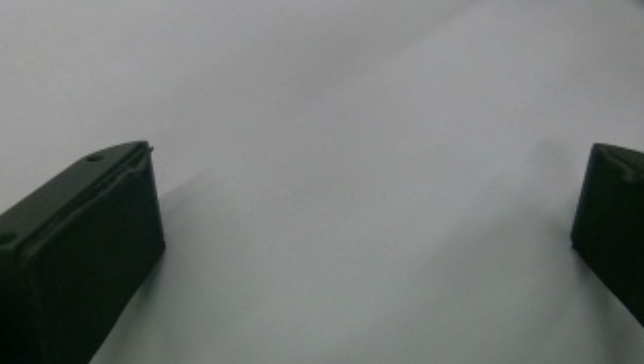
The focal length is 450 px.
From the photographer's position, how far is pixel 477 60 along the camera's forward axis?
11.6 cm

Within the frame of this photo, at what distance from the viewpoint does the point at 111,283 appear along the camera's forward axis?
0.241 feet

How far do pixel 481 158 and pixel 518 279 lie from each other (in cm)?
2.9

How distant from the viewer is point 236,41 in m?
0.12

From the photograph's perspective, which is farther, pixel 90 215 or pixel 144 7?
pixel 144 7

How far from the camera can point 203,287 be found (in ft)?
0.32

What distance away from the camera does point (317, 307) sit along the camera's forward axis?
9.5 centimetres

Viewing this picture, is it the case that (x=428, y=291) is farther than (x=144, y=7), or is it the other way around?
(x=144, y=7)

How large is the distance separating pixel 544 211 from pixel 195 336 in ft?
0.27

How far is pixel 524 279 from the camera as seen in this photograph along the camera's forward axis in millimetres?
95

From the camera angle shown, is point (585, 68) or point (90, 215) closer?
point (90, 215)

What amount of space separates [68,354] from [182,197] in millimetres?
46

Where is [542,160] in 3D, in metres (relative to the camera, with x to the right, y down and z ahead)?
(0.054, -0.005, 0.105)

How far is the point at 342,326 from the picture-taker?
0.307 feet

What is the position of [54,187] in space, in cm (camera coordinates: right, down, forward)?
(-4.2, 0.1, 7.1)

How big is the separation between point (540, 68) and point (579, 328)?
0.215ft

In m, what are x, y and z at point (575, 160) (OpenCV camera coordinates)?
(0.062, -0.005, 0.105)

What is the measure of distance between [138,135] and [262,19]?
0.151 ft

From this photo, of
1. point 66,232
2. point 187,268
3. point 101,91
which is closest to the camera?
point 66,232

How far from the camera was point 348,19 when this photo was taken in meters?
0.12

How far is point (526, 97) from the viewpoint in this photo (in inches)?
4.39

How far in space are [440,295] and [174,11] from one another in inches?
4.04

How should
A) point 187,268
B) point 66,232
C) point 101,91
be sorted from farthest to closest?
point 101,91, point 187,268, point 66,232
